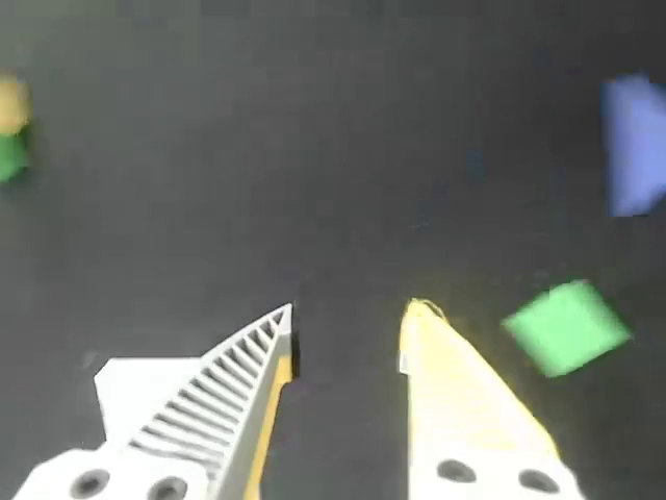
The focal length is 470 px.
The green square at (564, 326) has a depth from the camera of 237 millimeters.
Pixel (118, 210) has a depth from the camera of 296 millimeters.
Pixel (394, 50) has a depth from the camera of 246 millimeters.
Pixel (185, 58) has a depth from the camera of 276 millimeters.
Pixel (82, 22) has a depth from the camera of 292 millimeters.
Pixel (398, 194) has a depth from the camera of 252 millimeters.
